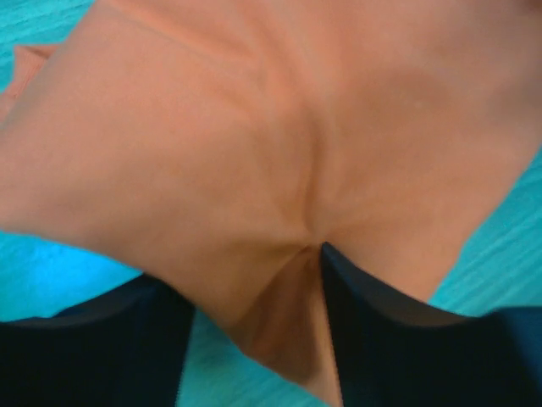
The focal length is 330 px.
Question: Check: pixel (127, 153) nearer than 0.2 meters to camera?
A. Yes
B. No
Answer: A. Yes

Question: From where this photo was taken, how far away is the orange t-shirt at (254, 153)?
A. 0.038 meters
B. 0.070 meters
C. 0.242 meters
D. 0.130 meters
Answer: D. 0.130 meters

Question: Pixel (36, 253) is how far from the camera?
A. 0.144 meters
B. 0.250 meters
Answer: A. 0.144 meters

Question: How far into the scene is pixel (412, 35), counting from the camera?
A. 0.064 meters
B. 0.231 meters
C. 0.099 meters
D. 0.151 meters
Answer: D. 0.151 meters

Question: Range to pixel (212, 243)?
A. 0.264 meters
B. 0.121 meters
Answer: B. 0.121 meters

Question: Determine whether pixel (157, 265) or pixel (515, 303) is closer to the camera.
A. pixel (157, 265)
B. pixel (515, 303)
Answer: A. pixel (157, 265)

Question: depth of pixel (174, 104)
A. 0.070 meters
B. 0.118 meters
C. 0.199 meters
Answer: B. 0.118 meters

